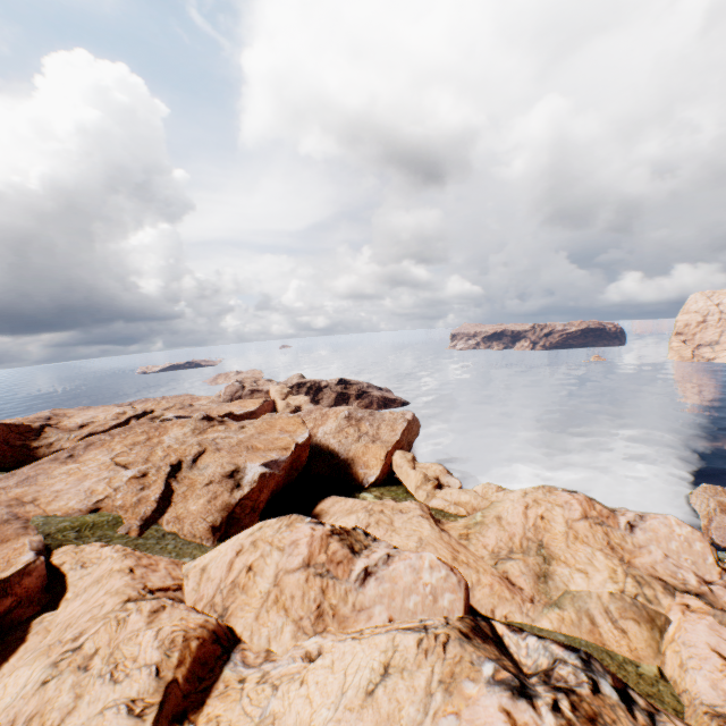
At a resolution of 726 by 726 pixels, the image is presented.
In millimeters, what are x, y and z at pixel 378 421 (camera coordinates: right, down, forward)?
(3074, 11728, 72875)

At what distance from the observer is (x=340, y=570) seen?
22938 mm

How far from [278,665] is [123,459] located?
144 feet

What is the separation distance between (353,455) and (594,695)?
51464 millimetres

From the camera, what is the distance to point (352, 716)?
11727 millimetres

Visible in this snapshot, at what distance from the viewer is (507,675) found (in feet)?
38.5

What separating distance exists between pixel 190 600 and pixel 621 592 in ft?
96.3

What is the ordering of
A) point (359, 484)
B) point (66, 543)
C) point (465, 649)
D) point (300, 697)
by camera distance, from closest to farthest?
1. point (465, 649)
2. point (300, 697)
3. point (66, 543)
4. point (359, 484)

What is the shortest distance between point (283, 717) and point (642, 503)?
181 ft

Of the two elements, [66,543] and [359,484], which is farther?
[359,484]

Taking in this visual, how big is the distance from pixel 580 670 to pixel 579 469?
185 feet

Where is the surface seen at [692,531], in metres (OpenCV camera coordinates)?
(28.78, 14.71, 31.70)

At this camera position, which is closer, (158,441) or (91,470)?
(91,470)

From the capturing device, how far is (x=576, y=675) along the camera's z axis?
41.2ft

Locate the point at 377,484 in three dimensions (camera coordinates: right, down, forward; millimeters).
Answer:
(2220, 19096, 56844)

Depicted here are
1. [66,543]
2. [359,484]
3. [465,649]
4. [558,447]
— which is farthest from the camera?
[558,447]

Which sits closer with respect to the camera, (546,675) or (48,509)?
(546,675)

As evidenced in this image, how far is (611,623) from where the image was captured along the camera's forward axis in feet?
74.3

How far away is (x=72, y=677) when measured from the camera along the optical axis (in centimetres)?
1630

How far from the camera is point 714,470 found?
188 feet

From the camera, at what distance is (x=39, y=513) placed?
35.2 meters

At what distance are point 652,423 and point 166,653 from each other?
96095mm

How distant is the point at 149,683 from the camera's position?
606 inches
